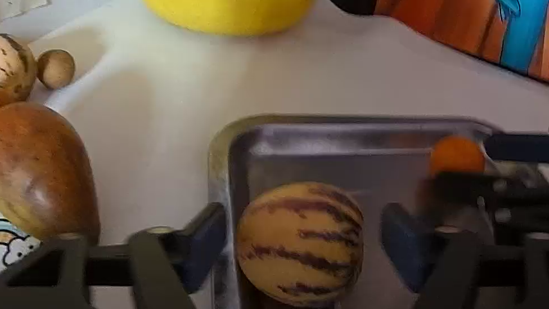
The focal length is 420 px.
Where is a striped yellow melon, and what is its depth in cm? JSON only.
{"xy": [300, 243], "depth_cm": 14.0}
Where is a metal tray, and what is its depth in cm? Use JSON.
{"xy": [345, 142], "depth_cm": 25.2}
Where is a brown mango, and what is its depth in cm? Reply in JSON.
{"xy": [36, 170], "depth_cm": 13.7}
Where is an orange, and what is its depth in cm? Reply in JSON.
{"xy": [458, 156], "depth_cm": 22.5}
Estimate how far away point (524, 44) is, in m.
0.67
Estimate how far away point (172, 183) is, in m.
0.21
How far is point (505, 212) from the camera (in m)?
0.15
